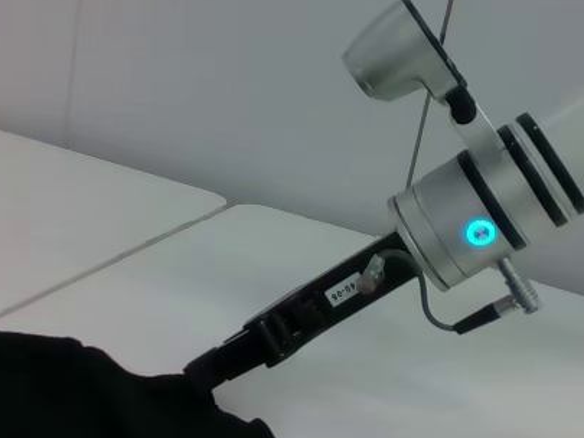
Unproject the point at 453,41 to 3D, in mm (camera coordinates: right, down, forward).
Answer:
(148, -164, 803)

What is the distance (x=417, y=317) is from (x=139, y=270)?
0.703 ft

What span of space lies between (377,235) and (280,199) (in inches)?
4.13

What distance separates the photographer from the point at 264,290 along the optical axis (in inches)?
26.36

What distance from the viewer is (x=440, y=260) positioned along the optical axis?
0.45 metres

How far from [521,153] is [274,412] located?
0.20 metres

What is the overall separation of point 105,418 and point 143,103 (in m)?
0.52

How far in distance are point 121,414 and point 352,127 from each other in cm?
46.7

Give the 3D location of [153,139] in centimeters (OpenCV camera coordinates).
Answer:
(-14.5, -8.4, 91.7)

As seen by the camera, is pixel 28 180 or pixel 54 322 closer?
pixel 54 322

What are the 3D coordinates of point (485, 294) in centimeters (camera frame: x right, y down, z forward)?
(16.5, 6.5, 75.0)

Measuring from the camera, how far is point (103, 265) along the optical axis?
2.143 ft

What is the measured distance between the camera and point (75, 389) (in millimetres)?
463

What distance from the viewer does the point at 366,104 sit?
0.84 meters

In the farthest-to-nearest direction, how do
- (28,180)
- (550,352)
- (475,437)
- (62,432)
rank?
(28,180) → (550,352) → (475,437) → (62,432)

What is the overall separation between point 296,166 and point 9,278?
35.4cm

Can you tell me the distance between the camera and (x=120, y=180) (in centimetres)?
84.8

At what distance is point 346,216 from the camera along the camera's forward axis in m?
0.87

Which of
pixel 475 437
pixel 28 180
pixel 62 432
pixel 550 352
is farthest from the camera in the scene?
pixel 28 180

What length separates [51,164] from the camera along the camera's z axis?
85.2 centimetres

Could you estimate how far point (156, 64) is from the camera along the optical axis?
0.90m

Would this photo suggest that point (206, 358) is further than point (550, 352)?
No
